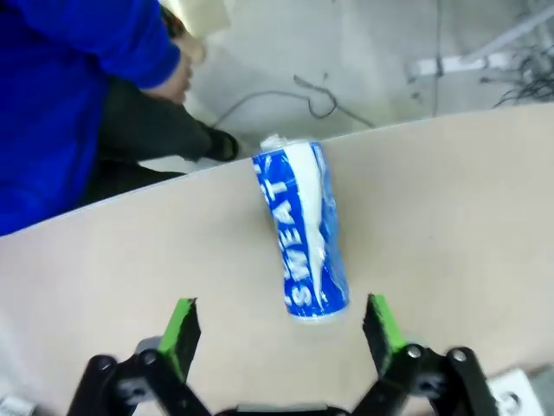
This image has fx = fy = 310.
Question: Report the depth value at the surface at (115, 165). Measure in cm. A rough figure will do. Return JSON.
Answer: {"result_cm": 57}

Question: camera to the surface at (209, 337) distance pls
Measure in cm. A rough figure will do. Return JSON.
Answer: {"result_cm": 29}

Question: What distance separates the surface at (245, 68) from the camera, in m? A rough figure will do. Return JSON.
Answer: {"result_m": 1.09}

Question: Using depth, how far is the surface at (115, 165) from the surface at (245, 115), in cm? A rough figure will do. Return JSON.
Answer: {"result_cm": 65}

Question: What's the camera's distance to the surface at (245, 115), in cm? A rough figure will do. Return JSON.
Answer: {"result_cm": 112}

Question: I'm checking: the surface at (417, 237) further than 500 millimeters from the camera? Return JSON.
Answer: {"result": false}

